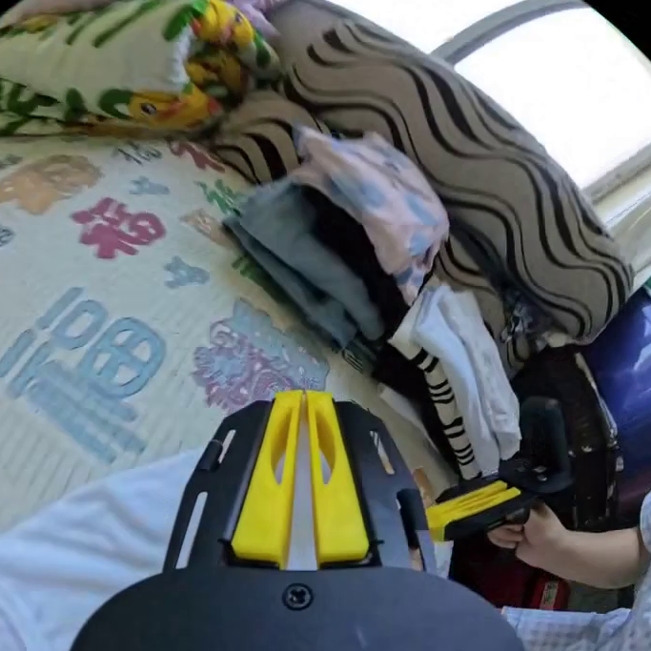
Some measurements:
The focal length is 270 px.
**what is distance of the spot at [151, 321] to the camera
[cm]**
26 centimetres

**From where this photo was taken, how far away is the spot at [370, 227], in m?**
0.38 metres

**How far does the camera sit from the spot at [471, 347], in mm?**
393 millimetres

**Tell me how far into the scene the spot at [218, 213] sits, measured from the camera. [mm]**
460 millimetres

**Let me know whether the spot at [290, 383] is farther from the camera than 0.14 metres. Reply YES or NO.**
YES

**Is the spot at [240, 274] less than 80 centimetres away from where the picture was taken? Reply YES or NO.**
YES

